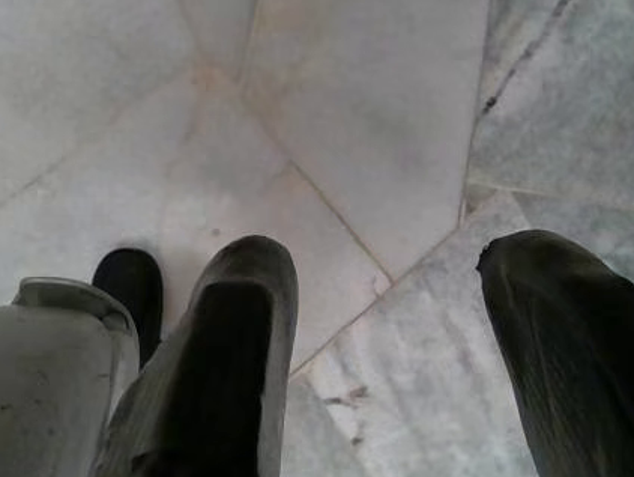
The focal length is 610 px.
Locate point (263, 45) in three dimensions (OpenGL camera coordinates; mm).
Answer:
(-56, 202, -623)

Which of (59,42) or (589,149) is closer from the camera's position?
(59,42)

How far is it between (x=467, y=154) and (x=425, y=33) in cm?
13.7

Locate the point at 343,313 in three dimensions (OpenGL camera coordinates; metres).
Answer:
(0.027, -0.078, -0.647)

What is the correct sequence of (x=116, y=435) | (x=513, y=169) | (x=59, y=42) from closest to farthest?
(x=116, y=435) < (x=59, y=42) < (x=513, y=169)

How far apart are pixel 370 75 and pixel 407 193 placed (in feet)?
0.430

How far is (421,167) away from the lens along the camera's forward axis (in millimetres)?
650

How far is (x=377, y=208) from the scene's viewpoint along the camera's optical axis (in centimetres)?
64.6

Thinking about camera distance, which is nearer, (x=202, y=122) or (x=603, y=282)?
(x=603, y=282)

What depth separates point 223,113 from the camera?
62.1cm

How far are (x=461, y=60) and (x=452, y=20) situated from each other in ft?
0.148

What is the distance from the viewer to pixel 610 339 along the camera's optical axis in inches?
2.68

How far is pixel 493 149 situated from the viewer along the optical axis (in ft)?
2.167

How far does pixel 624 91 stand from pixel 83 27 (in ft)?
1.940

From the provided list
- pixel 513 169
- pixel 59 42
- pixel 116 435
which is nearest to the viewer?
pixel 116 435

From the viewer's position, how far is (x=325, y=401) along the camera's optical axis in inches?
25.37

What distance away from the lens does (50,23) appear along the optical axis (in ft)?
1.957

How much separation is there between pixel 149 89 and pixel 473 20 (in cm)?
35.6

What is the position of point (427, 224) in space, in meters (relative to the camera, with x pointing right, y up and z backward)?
(0.118, 0.016, -0.654)

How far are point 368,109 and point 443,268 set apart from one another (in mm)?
188

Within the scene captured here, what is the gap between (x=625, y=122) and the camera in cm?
68.2

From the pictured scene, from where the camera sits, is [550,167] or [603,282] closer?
[603,282]

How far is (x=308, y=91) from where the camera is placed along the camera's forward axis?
0.631 metres
